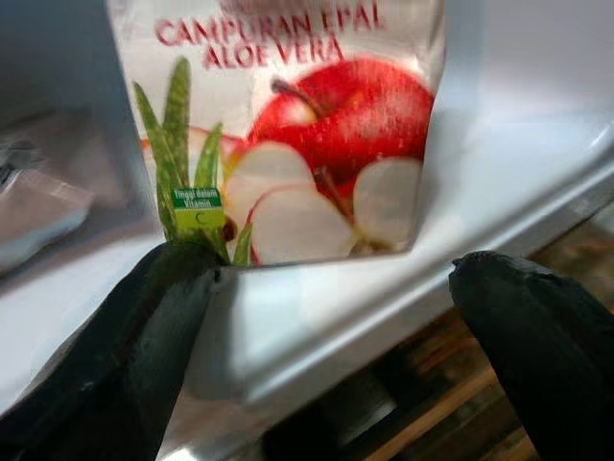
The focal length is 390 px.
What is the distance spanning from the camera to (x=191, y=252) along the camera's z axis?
0.306ft

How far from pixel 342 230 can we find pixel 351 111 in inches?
1.28

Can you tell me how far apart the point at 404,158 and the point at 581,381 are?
0.203 feet

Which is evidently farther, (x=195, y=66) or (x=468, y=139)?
(x=468, y=139)

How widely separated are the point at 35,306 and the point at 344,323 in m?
0.091

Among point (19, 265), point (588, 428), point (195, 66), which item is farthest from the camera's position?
point (19, 265)

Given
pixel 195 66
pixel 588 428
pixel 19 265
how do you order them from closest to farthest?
pixel 588 428 < pixel 195 66 < pixel 19 265

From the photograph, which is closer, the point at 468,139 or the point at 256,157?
the point at 256,157

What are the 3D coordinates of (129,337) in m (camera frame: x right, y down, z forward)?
(-0.028, 0.017, 0.062)

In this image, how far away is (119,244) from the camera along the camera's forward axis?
0.127m

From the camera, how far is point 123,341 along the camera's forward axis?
61 mm

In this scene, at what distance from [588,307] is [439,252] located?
1.93 inches

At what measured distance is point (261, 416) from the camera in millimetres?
99

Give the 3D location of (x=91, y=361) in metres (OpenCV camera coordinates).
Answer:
(-0.032, 0.020, 0.058)

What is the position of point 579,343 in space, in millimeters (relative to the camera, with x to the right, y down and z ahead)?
(44, 18, 62)

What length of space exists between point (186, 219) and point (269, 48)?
4.8 cm

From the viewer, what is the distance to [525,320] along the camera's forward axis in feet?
0.243

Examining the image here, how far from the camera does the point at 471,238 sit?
0.381ft

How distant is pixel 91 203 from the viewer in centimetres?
13.3

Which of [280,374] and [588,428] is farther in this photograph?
[280,374]

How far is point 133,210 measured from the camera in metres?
0.137

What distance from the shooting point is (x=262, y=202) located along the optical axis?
104 mm
